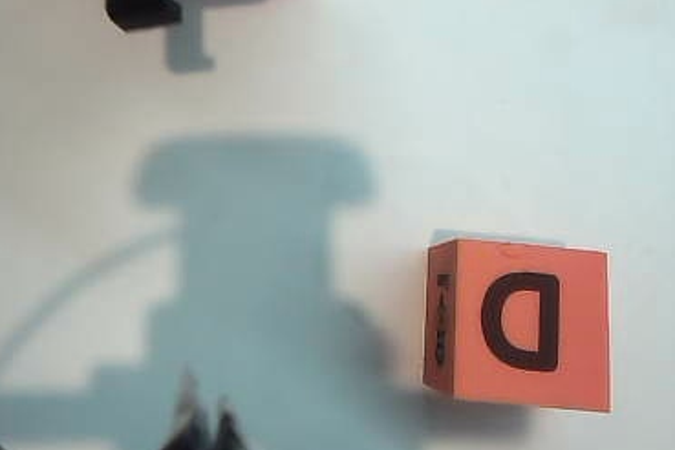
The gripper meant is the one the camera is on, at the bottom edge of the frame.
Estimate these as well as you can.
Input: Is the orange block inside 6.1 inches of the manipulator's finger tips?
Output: no
